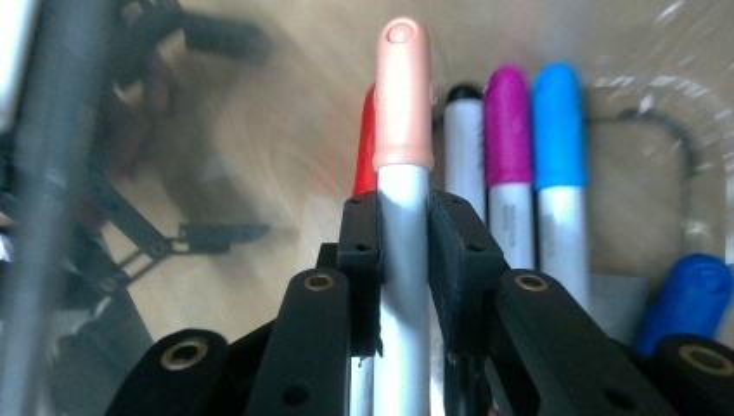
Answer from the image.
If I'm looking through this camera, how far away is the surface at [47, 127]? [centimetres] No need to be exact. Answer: 14 centimetres
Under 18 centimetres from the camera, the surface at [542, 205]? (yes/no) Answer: yes
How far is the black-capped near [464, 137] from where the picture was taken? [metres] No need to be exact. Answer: 0.15 metres
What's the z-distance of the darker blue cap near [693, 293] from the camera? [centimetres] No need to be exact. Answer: 12 centimetres
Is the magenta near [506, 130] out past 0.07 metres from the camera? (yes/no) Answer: yes
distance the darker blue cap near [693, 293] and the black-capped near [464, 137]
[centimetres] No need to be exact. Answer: 9 centimetres
